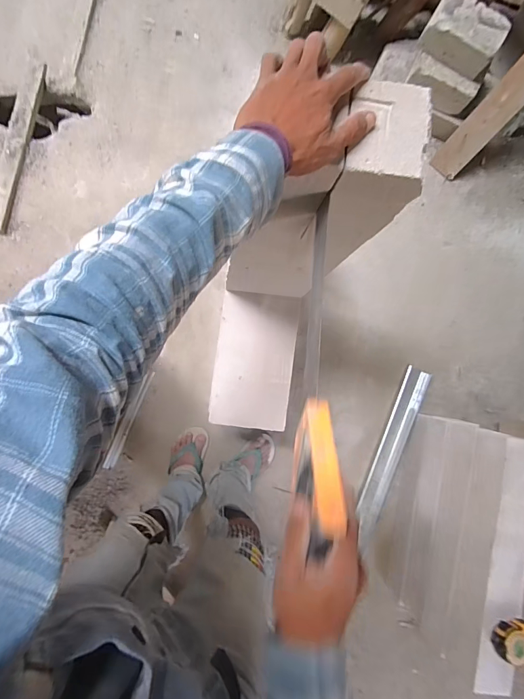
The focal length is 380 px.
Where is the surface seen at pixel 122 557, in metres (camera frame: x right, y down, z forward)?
(-0.213, 0.315, 0.560)

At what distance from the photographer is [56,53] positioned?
1.40 m

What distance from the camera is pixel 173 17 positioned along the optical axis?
128.8 cm

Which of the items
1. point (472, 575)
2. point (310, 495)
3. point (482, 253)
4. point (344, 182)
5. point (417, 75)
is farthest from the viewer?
point (482, 253)

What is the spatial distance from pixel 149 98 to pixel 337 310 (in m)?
1.00

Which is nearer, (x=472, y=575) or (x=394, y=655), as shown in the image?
(x=472, y=575)

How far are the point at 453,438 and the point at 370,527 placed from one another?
1.391 ft

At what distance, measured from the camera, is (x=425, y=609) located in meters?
1.11

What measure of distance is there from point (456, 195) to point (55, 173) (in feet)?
4.55

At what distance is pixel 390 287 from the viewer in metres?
1.38

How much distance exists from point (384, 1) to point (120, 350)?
168.6cm

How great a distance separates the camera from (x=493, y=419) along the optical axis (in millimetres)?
1322

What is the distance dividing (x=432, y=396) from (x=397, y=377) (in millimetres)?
132

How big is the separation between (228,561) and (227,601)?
0.271ft

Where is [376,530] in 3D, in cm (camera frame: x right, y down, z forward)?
(40.2, 64.5, 136.7)

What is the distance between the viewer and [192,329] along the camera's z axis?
4.079 feet

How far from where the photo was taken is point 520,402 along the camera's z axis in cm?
137.4

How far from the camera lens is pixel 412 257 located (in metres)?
1.35

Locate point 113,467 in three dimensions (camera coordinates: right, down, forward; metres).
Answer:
(-0.486, 0.385, 1.201)

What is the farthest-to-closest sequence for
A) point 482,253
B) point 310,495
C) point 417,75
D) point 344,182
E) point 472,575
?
point 482,253 → point 417,75 → point 472,575 → point 344,182 → point 310,495

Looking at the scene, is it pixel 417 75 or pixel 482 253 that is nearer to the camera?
pixel 417 75

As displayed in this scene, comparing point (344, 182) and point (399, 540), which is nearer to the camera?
point (344, 182)

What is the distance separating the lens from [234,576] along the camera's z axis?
61.9 centimetres
